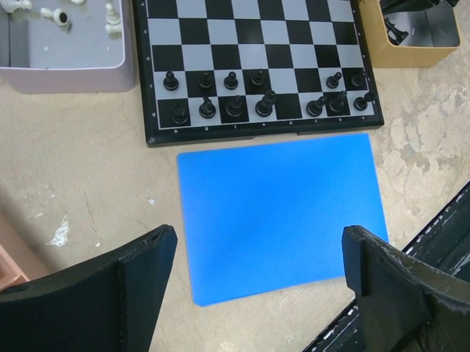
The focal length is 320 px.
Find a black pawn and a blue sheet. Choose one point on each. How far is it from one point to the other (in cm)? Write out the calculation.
Black pawn: at (170, 82), depth ≈ 33.0 cm
Blue sheet: at (273, 196), depth ≈ 35.2 cm
Offset across the image ≈ 16.2 cm
Depth offset = 35.2 − 33.0 = 2.2 cm
Total distance = √(offset across the image² + depth offset²) = √(16.2² + 2.2²) = 16.3 cm
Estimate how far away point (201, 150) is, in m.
0.343
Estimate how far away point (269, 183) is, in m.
0.353
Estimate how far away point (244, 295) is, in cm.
32.7
